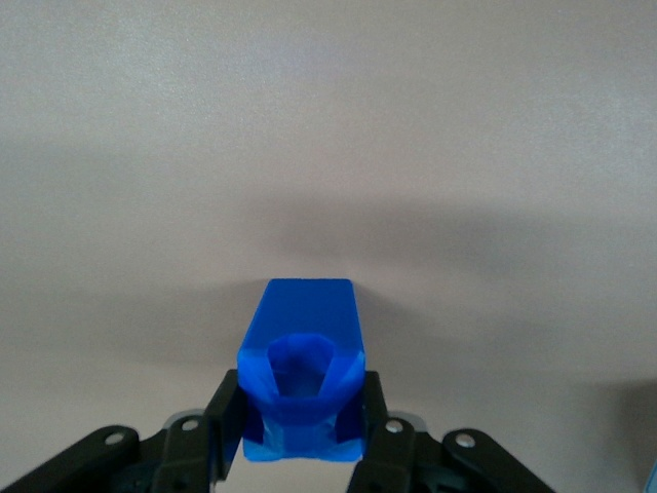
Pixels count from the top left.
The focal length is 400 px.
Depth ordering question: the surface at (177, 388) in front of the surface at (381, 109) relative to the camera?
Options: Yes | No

No

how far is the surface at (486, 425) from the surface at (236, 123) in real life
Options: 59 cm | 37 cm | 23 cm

23 cm

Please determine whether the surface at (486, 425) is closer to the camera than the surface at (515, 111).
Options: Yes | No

No

